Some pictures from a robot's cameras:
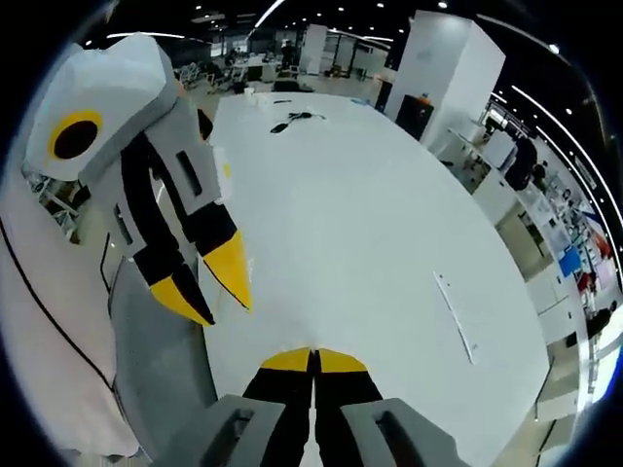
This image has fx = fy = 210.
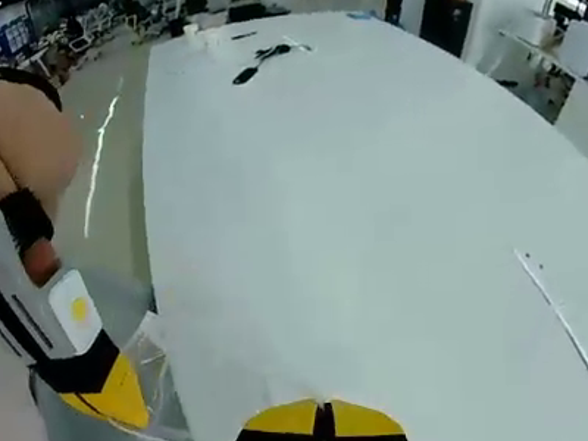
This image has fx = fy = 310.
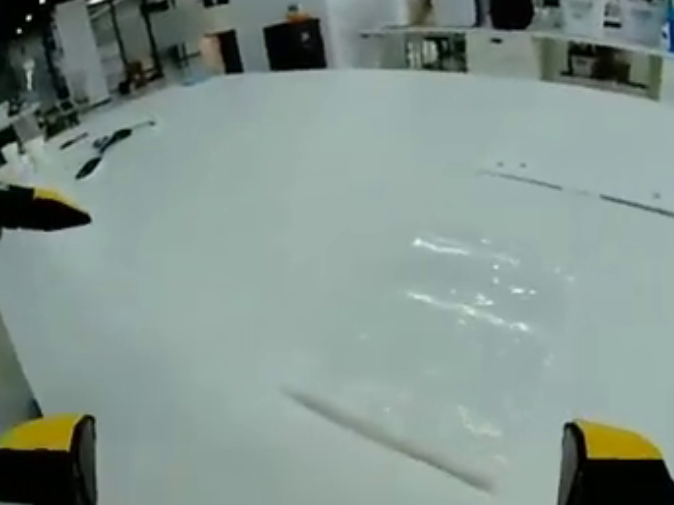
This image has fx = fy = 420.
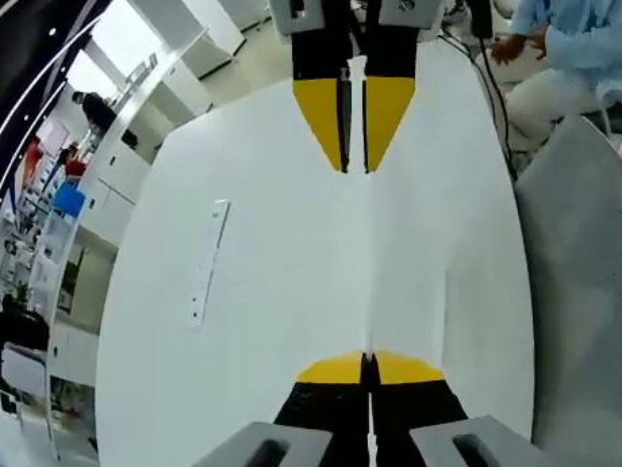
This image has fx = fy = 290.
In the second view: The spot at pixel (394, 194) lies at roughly 53.0 cm from the camera.
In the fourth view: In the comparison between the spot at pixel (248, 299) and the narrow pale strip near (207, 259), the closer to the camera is the spot at pixel (248, 299).
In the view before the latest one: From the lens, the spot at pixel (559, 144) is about 58.2 cm away.
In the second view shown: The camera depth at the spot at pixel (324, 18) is 137.1 cm.
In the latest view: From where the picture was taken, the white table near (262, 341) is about 44.8 cm away.
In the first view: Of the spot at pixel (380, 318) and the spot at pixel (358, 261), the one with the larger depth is the spot at pixel (358, 261).
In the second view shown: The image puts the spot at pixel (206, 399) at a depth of 32.9 cm.
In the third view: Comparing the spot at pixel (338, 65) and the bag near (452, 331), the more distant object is the spot at pixel (338, 65).
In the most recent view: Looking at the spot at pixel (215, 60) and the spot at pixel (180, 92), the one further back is the spot at pixel (215, 60).
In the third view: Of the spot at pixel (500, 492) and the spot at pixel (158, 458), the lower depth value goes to the spot at pixel (500, 492).
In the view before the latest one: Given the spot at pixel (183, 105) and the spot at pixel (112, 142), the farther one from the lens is the spot at pixel (183, 105).
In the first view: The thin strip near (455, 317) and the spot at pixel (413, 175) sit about 60.3 cm from each other.
